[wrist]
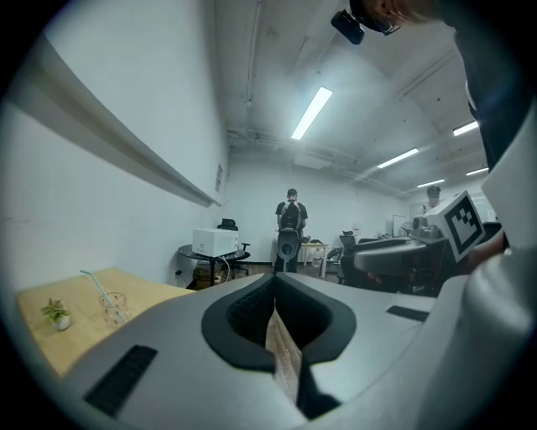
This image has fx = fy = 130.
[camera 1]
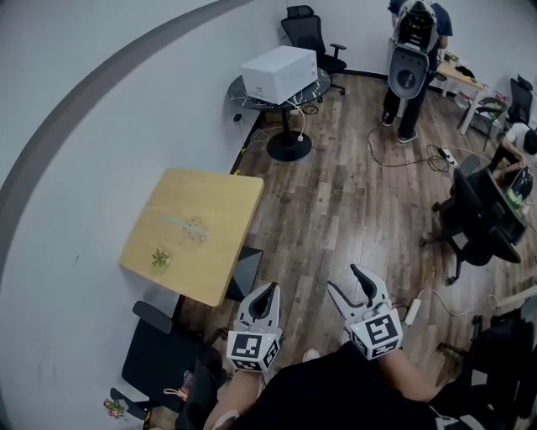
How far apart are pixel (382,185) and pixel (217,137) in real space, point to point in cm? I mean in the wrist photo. 569
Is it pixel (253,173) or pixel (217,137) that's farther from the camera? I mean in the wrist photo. pixel (253,173)
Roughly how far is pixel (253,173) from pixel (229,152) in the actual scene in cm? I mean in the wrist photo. 85
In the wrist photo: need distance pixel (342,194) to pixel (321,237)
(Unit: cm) 157
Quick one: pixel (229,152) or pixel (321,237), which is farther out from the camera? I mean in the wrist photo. pixel (321,237)
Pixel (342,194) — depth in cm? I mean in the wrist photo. 373
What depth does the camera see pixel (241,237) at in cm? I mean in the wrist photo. 310
